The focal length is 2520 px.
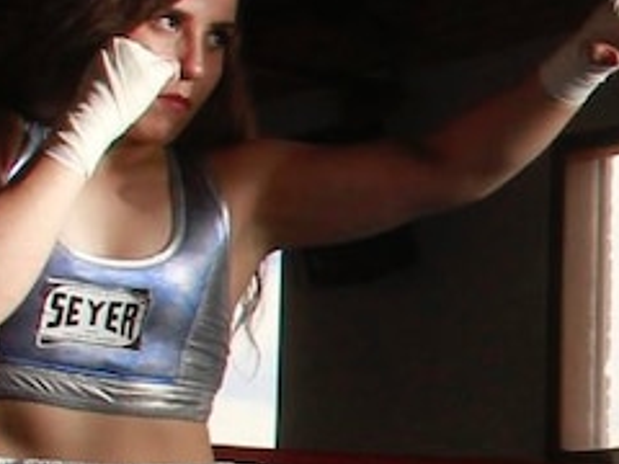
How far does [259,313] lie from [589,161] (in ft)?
18.5

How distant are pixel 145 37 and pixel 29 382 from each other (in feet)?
0.83

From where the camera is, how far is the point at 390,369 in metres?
8.26

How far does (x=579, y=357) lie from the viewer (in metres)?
7.54

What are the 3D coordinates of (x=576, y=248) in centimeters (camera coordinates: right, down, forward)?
(80, 5, 759)

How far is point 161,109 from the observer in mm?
1777

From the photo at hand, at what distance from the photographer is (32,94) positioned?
5.81ft

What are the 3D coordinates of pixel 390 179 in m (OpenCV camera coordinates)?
(0.06, -0.04, 1.88)

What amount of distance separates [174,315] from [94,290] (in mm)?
65

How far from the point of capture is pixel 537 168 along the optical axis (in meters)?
7.69

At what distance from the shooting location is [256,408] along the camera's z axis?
9.04 m

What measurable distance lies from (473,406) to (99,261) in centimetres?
621

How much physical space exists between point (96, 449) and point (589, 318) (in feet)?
19.4

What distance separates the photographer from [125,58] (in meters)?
1.62

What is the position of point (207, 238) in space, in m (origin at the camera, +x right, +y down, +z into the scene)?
(-0.07, 0.00, 1.80)

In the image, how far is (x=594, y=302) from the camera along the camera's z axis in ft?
24.8

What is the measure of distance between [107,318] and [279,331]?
7.13 meters

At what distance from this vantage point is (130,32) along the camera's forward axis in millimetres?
1742
